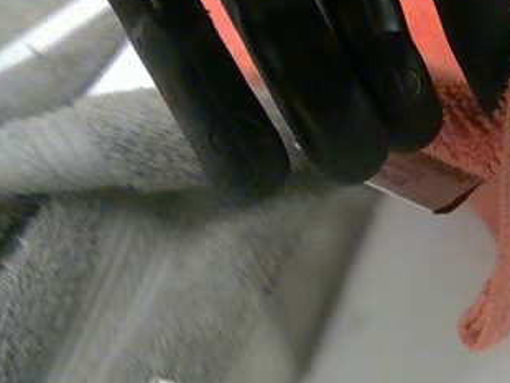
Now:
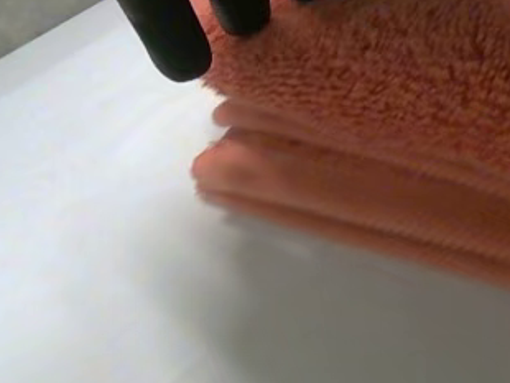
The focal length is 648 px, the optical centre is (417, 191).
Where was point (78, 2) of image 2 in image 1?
out of view
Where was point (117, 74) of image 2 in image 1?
out of view
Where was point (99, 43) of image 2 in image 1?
out of view
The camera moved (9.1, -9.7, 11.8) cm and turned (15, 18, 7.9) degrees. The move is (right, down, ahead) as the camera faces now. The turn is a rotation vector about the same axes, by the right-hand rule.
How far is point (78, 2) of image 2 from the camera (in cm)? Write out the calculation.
Same point in image 1: out of view, so can't triangulate
Depth by eye: about 60.5 cm
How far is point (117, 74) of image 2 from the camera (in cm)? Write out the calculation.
Same point in image 1: out of view, so can't triangulate
Depth by eye: about 36.6 cm
